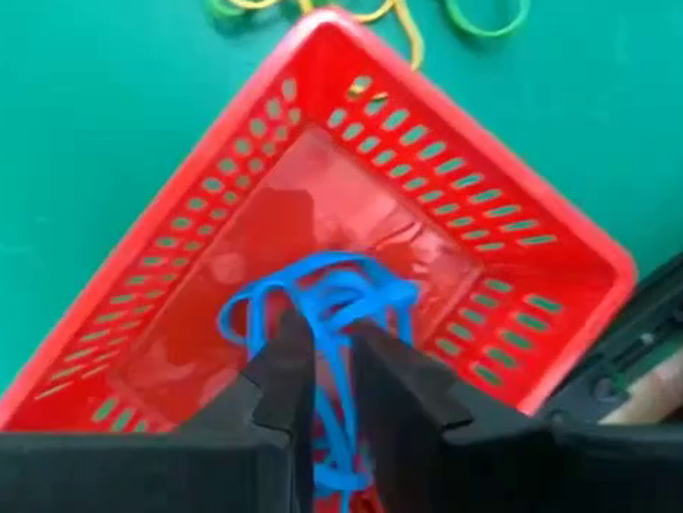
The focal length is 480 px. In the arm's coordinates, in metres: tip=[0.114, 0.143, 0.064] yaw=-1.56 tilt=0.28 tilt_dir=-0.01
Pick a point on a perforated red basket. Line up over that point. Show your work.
Perforated red basket: pixel (287, 220)
Going straight down, the gripper lands at: (316, 291)
Error right in the picture ≈ -0.011 m
Error up in the picture ≈ 0.025 m
Picture right, in the arm's axes = (cos(yaw), sin(yaw)) = (cos(-1.56), sin(-1.56)) = (0.011, -1.000)
Picture up, in the arm's axes = (-sin(yaw), cos(yaw)) = (1.000, 0.011)
Move = error right · picture right + error up · picture up = -0.011 · (0.011, -1.000) + 0.025 · (1.000, 0.011) = (0.025, 0.011) m
Target = tip + move = (0.114, 0.143) + (0.025, 0.011) = (0.139, 0.154) m
Distance to move = √(0.025² + 0.011²) = 0.027 m
Lined up already (within 0.02 m)? 0.027 ≥ 0.02, so no
